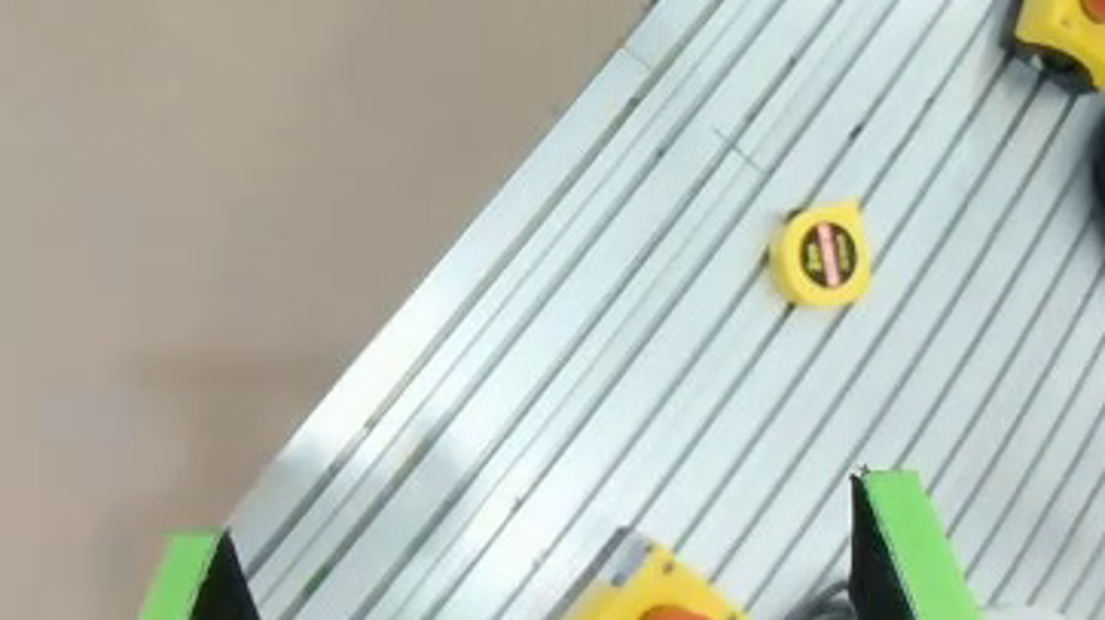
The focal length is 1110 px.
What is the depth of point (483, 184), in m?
0.467
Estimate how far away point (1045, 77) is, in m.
0.722
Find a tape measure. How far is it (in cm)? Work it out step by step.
Location: (816, 258)
Edges: (809, 208), (829, 307)
Span in pixels = sqrt((829 - 809)^2 + (307 - 208)^2) = 101 px
Real span: about 5.9 cm
Depth = focal length * real span / span in pixels = 1110 * 5.9 / 101 = 64.8 cm
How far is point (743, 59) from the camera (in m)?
0.661
